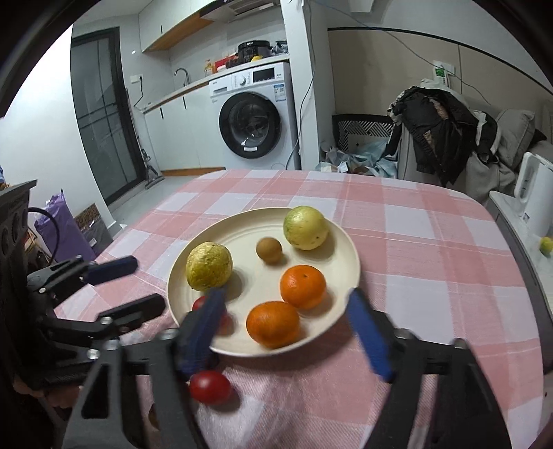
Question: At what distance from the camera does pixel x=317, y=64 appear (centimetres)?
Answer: The depth is 113.3 cm.

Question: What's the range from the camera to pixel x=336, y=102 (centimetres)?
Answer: Approximately 174.9 cm.

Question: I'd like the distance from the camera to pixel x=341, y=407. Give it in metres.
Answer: It's 0.109 m away.

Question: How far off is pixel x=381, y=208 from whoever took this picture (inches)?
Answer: Close to 11.6 in.

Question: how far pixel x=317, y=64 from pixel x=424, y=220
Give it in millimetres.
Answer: Around 1514 mm.

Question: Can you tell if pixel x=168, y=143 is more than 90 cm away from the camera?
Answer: Yes.

